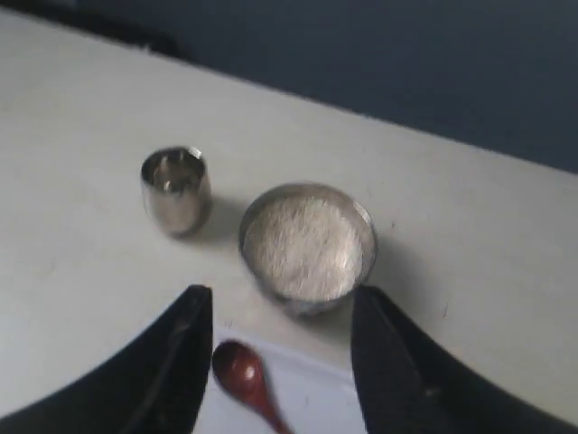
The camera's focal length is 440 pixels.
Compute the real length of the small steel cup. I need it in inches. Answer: 3.9 inches
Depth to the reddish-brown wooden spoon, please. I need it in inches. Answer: 16.2 inches
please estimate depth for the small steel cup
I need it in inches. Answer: 19.2 inches
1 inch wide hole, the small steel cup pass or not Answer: no
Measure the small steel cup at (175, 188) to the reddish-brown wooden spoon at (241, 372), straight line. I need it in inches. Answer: 8.0 inches
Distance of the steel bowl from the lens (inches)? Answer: 18.5 inches
